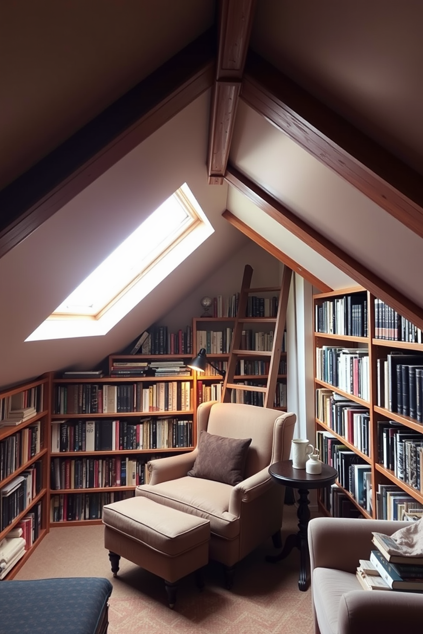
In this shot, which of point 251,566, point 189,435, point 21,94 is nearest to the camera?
point 21,94

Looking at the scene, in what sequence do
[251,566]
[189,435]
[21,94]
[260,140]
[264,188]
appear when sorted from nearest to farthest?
[21,94] → [260,140] → [264,188] → [251,566] → [189,435]

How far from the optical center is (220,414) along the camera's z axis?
3.57 meters

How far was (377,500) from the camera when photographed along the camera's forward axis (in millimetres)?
2477

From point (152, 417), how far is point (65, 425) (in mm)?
736

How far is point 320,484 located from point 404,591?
3.15 ft

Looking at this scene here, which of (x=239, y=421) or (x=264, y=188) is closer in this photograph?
(x=264, y=188)

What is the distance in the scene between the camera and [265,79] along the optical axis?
140 centimetres

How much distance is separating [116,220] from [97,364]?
233 cm

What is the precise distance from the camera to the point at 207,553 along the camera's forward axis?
8.73 feet

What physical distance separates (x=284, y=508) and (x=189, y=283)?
2.12m

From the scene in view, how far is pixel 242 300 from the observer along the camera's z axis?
160 inches

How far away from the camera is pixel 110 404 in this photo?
3.84m

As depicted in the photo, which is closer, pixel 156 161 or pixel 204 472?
pixel 156 161

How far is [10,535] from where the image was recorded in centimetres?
298

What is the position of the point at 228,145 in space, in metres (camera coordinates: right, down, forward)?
(0.08, -0.76, 1.98)

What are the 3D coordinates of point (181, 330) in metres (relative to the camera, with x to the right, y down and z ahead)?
(-0.28, 0.13, 4.11)

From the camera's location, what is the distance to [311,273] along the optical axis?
10.9ft

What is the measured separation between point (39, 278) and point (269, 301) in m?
2.55

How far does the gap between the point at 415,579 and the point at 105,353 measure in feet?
9.51

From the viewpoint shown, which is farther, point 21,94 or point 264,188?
point 264,188

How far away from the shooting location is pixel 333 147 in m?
1.37

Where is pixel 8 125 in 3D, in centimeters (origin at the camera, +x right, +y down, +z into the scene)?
(-49, -46, 109)
